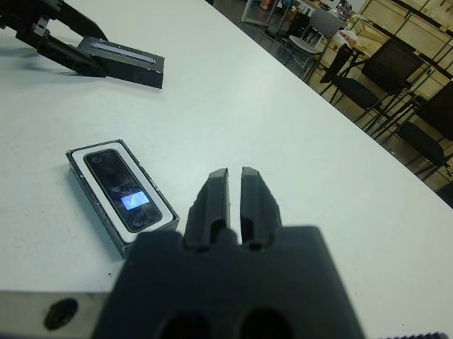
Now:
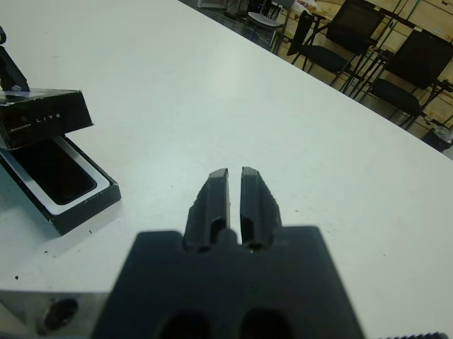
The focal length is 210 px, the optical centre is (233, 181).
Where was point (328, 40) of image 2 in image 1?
[362, 75]
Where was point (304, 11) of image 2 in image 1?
[345, 44]
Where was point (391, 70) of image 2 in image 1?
[421, 116]
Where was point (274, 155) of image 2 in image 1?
[310, 202]
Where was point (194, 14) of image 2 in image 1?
[246, 40]
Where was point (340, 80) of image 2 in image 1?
[369, 116]
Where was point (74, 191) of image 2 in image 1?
[143, 221]
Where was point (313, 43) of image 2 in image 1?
[348, 75]
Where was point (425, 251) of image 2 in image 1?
[439, 325]
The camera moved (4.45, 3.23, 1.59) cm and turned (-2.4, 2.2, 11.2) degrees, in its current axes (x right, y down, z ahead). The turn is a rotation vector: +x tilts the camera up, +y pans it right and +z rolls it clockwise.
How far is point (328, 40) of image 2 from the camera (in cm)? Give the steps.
Same point in image 1: (362, 75)
Lens distortion: small
Corrected for the turn = (362, 75) rotated by (2.4, -2.2, -11.2) degrees = (330, 44)
Shift in y = 44 - 40 = 4 px, too small to triangulate
Depth ≈ 232.0 cm
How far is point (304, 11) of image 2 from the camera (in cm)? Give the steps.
Same point in image 1: (345, 44)
Lens distortion: small
Corrected for the turn = (345, 44) rotated by (2.4, -2.2, -11.2) degrees = (308, 15)
Shift in x = 308 - 304 = 4 px, too small to triangulate
Depth ≈ 205.0 cm
